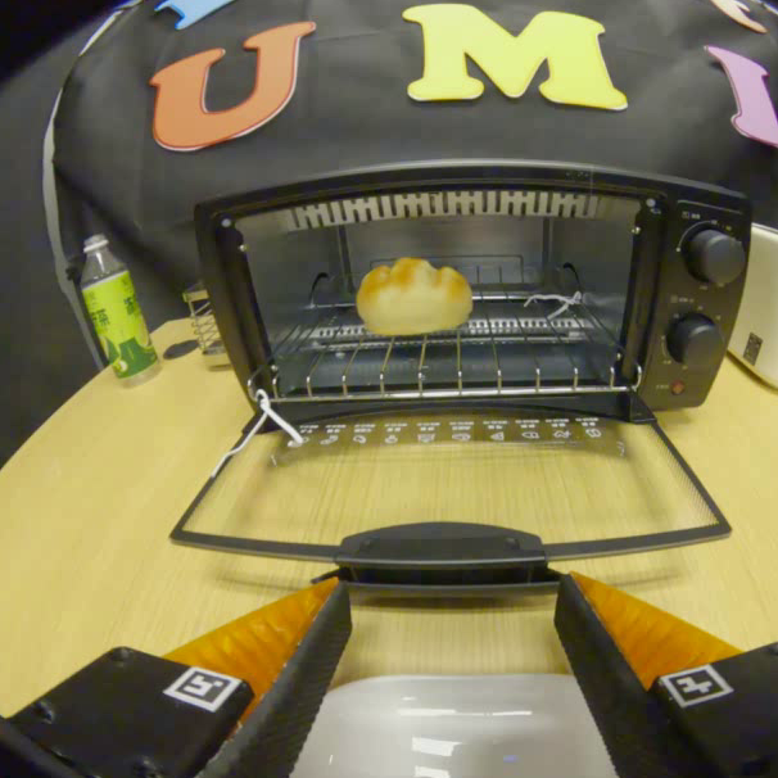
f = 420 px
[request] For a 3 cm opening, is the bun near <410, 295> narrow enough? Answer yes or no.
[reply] no
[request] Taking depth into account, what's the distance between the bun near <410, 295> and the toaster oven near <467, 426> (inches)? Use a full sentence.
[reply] A straight line from the bun near <410, 295> to the toaster oven near <467, 426> would be 4 in long.
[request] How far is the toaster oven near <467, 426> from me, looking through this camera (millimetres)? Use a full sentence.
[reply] The toaster oven near <467, 426> sits 288 mm from the camera.
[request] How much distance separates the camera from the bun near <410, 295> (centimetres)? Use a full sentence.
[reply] The depth of the bun near <410, 295> is 23 cm.
